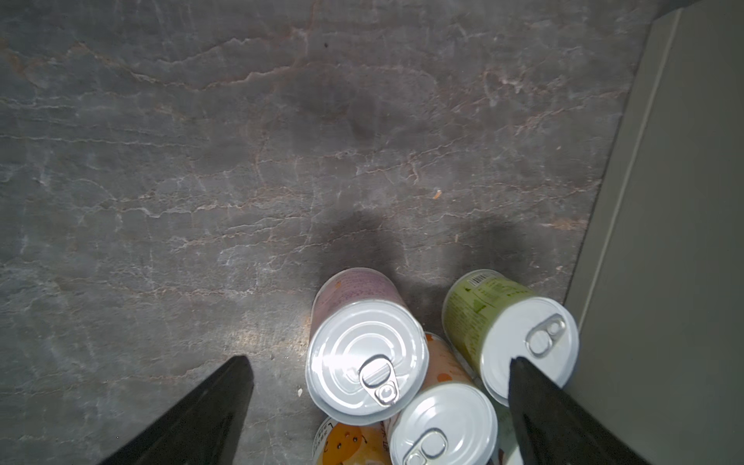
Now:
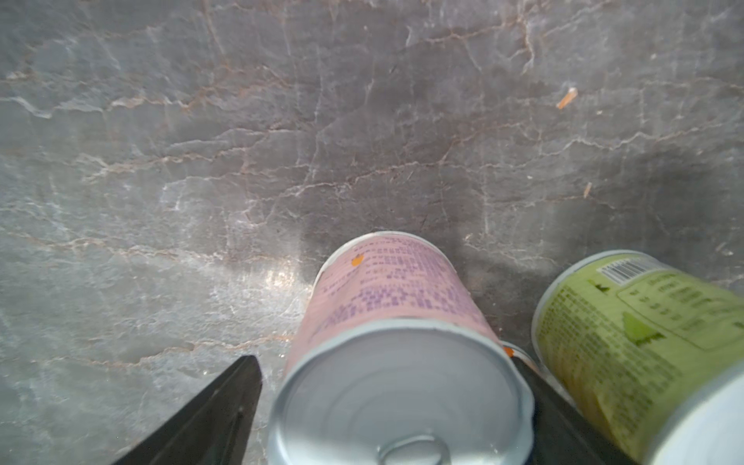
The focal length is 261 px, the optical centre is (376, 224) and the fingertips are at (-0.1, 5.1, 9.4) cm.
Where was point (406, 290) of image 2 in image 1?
[362, 290]
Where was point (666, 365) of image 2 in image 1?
[483, 318]
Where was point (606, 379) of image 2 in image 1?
[466, 333]
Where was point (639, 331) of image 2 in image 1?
[478, 306]
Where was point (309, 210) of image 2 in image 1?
[307, 259]
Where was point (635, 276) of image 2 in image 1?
[481, 281]
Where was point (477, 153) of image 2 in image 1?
[396, 223]
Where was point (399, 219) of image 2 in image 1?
[358, 261]
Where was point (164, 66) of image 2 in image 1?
[230, 188]
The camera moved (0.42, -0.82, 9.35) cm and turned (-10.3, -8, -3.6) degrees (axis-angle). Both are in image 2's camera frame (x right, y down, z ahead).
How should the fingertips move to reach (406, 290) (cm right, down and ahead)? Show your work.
In image 1: (362, 290)
Lens distortion: small, but non-square pixels can throw off triangulation
Depth by eye ~ 7.5 cm
Right of the camera = (x - centre x) * depth / focal length = (406 - 376) * 7.5 / 261 = 0.9 cm
Down from the camera = (y - centre y) * depth / focal length = (290 - 224) * 7.5 / 261 = 1.9 cm
Offset = (right, down, depth) - fingertips = (0.9, 1.9, 7.5) - (-0.1, 5.1, 9.4) = (1.0, -3.2, -1.9) cm
Between the fingers? no
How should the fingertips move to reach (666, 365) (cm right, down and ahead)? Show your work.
In image 1: (483, 318)
Lens distortion: small
Corrected for the turn = (483, 318) rotated by (10.3, 8, 3.6) degrees = (517, 280)
Shift in x = 517 - 666 = -149 px
Pixels from centre = 517 - 376 = 141 px
Depth = (focal length * move right - pixels from centre * move ahead) / shift = (261 * 0.42 - 141 * 9.35) / (-149) = (109.62 - 1318.35) / (-149) = -1208.73 / (-149) = 8.1 cm
Right of the camera ~ 9.0 cm
Down from the camera ~ 4.2 cm
Offset = (right, down, depth) - fingertips = (9.0, 4.2, 8.1) - (-0.1, 5.1, 9.4) = (9.1, -0.9, -1.3) cm
Between the fingers? no
